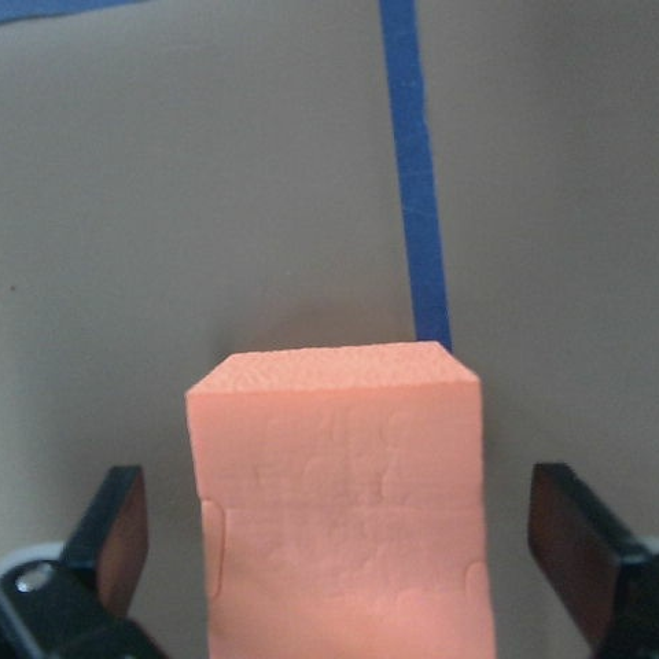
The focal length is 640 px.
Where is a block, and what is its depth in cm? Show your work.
Location: (338, 456)
Edges: (202, 514), (480, 499)
Apparent size = sqrt((480 - 202)^2 + (514 - 499)^2) = 278 px
Actual size: about 5.7 cm
Distance from the camera = focal length * actual size / apparent size = 640 * 5.7 / 278 = 13.1 cm
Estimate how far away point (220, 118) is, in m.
0.183
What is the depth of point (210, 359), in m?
0.190
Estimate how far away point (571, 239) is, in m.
0.180
